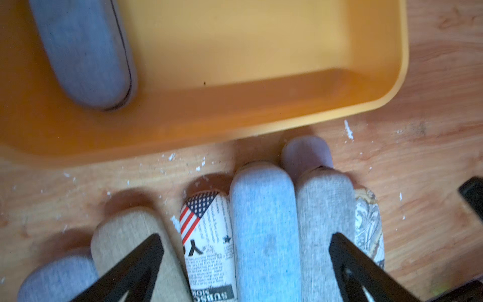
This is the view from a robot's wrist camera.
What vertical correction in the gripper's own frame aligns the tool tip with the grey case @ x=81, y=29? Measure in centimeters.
up: 10.6
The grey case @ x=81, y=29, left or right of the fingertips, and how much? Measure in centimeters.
left: 13.5
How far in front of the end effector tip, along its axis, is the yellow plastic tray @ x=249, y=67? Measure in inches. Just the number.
6.4
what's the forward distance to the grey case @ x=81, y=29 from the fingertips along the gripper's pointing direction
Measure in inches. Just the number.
4.1
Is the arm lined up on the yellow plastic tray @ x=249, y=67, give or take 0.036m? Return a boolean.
False
